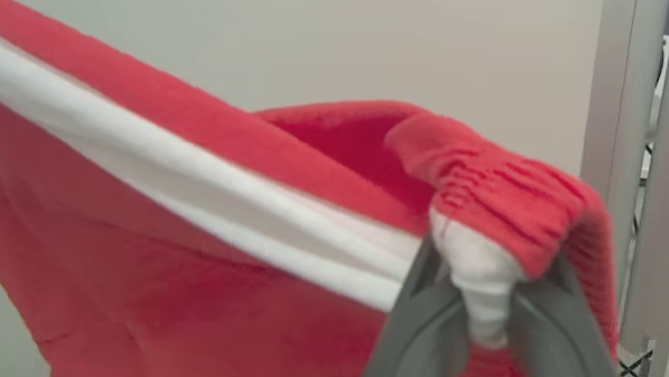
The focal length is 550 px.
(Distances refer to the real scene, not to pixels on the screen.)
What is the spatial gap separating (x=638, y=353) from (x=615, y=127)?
0.143m

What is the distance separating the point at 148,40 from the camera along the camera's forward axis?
46.2cm

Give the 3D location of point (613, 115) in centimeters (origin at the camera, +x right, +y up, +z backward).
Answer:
(15.5, 3.9, -28.5)

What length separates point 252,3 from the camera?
39.7 centimetres

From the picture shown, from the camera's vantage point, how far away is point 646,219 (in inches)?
11.38

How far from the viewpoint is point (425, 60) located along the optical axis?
1.098 feet

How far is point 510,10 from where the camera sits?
0.970ft

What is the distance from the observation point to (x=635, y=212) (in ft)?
0.958

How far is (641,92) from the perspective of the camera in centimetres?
27.3

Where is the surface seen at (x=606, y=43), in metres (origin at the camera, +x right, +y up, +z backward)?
(0.148, 0.079, -0.276)

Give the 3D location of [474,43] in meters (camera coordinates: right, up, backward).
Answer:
(0.081, 0.085, -0.313)

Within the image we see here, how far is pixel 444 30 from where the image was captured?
0.322 metres

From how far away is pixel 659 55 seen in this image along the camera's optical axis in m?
0.264

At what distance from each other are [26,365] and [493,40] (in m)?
0.614
